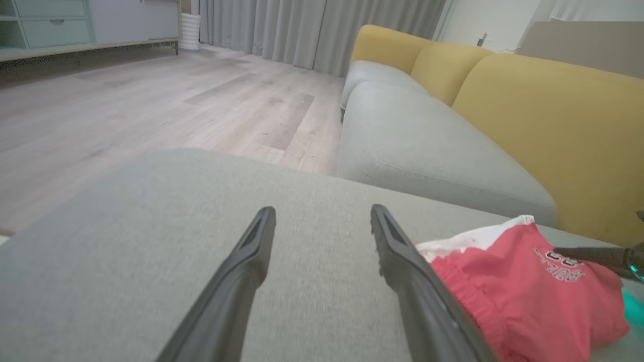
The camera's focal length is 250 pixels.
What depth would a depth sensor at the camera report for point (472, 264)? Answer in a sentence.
The camera is 23.3 centimeters from point (472, 264).
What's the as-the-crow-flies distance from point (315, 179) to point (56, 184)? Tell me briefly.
Straight line: 89.5 centimeters.
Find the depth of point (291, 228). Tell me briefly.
Depth: 28.1 centimeters.
